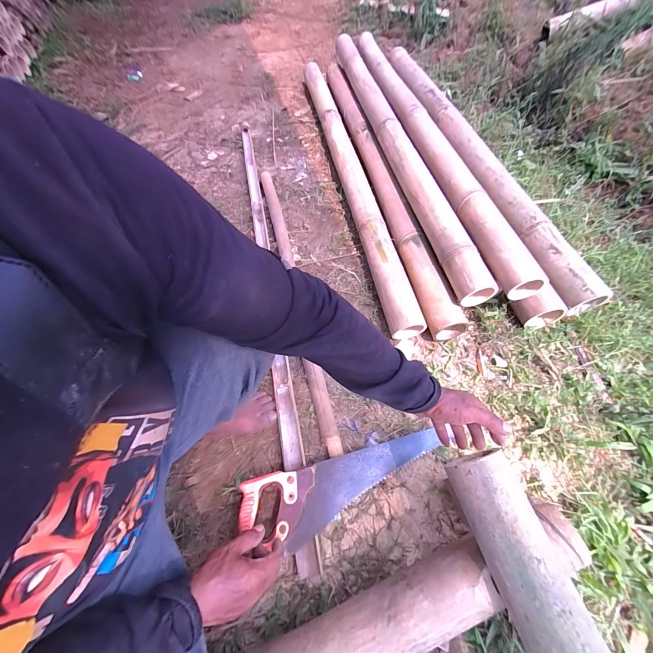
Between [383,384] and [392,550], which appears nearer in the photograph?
[383,384]

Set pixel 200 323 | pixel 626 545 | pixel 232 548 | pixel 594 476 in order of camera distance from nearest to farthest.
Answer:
pixel 200 323
pixel 232 548
pixel 626 545
pixel 594 476

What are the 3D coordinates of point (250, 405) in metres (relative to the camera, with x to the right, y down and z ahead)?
(-0.171, 0.178, 0.625)

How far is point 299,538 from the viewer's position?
1.596 feet

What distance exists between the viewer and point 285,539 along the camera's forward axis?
1.580 feet

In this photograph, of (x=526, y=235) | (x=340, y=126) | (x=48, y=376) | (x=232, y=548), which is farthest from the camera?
(x=340, y=126)

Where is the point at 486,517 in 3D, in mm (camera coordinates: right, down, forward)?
(201, 240, 349)

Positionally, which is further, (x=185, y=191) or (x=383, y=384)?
(x=383, y=384)

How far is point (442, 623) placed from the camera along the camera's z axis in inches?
13.69

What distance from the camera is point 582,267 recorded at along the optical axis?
670 millimetres

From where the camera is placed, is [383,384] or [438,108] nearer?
[383,384]

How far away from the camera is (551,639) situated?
0.297m

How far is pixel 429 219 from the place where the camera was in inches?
28.76

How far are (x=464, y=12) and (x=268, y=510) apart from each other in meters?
2.481

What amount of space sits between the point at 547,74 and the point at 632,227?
73.6 centimetres

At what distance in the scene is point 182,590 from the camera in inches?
13.61

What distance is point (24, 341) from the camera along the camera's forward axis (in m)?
0.130

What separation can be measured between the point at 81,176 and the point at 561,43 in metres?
1.694

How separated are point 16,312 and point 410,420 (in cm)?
61.1

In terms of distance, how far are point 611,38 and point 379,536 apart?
1.679m

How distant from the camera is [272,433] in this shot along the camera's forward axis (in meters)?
0.606

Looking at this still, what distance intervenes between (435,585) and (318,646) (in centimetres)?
17.2

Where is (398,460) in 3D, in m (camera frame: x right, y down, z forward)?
(0.143, 0.265, 0.551)
